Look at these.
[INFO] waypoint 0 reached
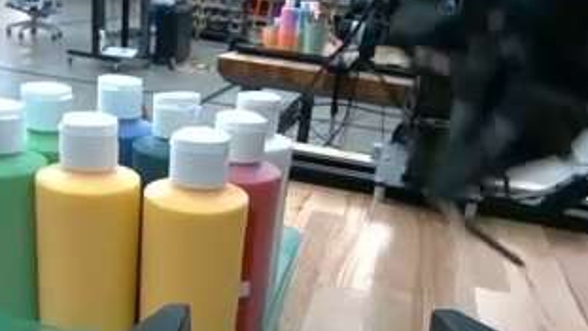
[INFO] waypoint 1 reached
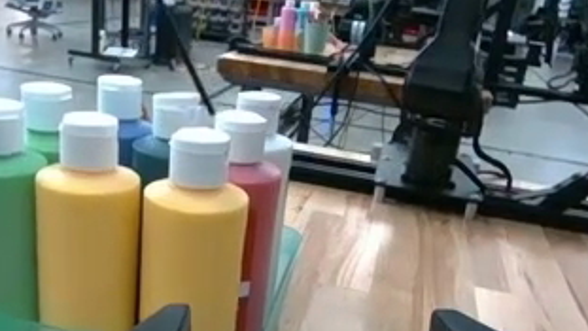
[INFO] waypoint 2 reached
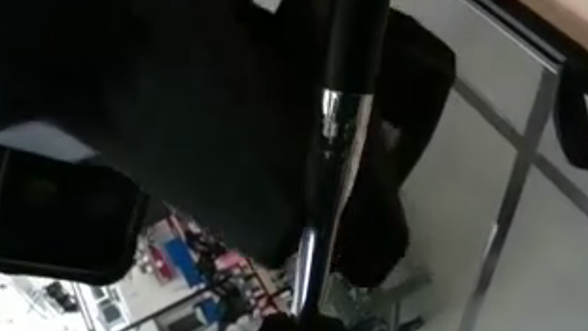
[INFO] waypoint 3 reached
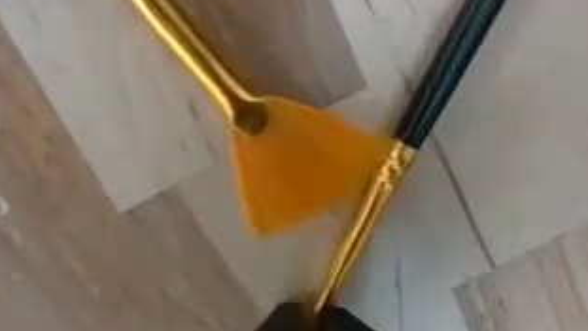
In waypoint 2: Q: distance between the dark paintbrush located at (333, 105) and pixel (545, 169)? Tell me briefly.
216.7 cm or so.
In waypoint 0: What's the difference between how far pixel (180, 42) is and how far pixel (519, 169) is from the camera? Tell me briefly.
About 395.8 cm.
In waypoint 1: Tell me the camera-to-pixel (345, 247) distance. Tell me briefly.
Around 62.6 cm.
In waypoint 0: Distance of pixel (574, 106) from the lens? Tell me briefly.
That's 33.2 cm.
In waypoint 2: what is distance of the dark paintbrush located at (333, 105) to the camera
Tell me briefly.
The depth is 9.0 cm.
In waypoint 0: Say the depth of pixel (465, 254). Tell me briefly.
Roughly 65.0 cm.
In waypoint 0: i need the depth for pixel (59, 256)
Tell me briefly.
The depth is 28.3 cm.
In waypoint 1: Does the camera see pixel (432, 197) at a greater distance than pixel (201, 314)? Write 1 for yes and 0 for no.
1
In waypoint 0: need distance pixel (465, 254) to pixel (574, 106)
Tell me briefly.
That's roughly 34.3 cm.
